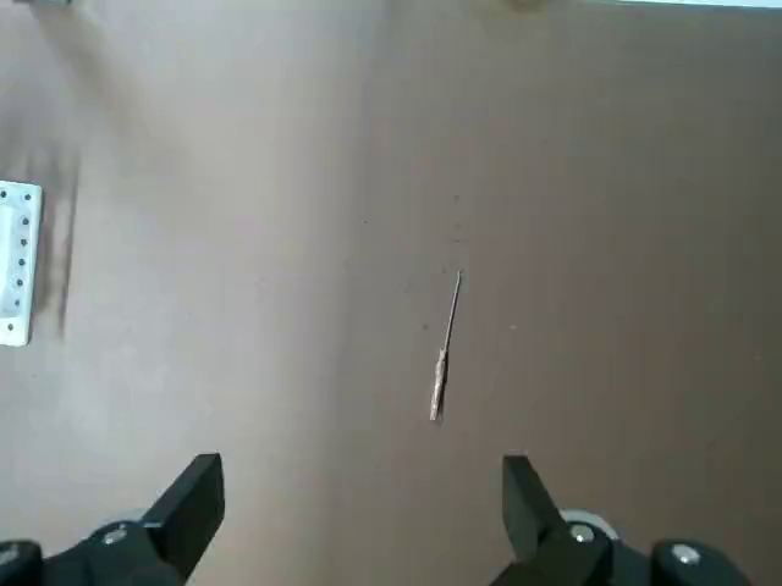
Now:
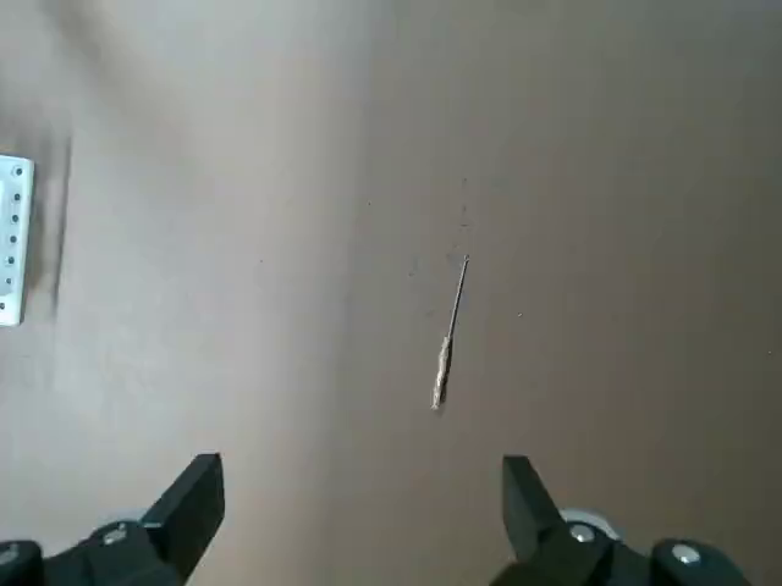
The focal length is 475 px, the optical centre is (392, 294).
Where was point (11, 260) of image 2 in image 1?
[20, 283]
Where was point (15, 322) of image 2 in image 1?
[22, 343]
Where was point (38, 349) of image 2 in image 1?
[45, 368]
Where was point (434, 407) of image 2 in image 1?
[432, 418]
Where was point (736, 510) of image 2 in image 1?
[731, 513]
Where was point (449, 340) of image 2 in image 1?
[445, 352]
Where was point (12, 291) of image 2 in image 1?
[21, 312]
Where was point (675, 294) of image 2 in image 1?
[662, 301]
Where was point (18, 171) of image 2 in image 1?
[27, 197]
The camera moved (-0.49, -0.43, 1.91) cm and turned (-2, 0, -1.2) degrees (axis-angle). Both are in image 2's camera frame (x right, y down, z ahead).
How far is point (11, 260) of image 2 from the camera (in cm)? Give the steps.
In image 1: (20, 283)
Lens distortion: small
Corrected for the turn = (20, 283) rotated by (2, 0, 1.2) degrees = (20, 259)
Disparity in x = 20 - 11 = 9 px, too small to triangulate
Estimated depth ≈ 60.9 cm
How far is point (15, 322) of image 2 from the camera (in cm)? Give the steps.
In image 1: (22, 343)
Lens distortion: small
Corrected for the turn = (22, 343) rotated by (2, 0, 1.2) degrees = (22, 319)
Disparity in x = 22 - 15 = 7 px, too small to triangulate
Estimated depth ≈ 61.6 cm
